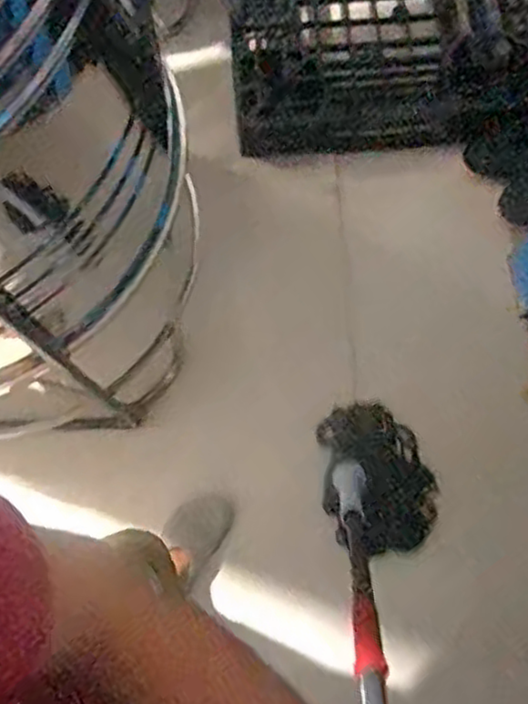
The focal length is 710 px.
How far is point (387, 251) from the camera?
1.58 m

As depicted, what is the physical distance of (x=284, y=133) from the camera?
4.992ft

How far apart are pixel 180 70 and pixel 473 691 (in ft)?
4.55

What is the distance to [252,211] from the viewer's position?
156.3 centimetres

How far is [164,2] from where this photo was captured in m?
1.48

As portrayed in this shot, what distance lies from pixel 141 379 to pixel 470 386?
0.72m

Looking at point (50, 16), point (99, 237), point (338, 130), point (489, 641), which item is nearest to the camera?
point (50, 16)

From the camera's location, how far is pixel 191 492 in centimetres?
133.8

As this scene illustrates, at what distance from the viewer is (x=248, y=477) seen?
1336mm

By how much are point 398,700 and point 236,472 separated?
0.56 m

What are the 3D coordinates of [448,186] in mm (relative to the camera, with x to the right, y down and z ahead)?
(402, -361, 1536)

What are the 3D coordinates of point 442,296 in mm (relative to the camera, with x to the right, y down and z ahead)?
(397, -124, 1565)

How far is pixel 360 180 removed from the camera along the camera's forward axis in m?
1.56

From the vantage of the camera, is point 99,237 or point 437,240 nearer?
point 99,237

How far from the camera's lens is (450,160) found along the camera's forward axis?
5.015 feet

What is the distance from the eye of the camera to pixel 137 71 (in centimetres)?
76.1

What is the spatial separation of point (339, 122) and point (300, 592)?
96.3 cm

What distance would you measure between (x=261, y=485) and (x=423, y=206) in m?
0.71

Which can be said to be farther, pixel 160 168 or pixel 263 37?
pixel 263 37

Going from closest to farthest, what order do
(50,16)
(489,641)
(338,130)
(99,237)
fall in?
(50,16) → (99,237) → (489,641) → (338,130)

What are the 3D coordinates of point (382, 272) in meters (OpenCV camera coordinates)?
(0.268, -0.178, 1.588)

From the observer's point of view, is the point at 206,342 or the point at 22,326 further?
the point at 206,342

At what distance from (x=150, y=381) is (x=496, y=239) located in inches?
31.57
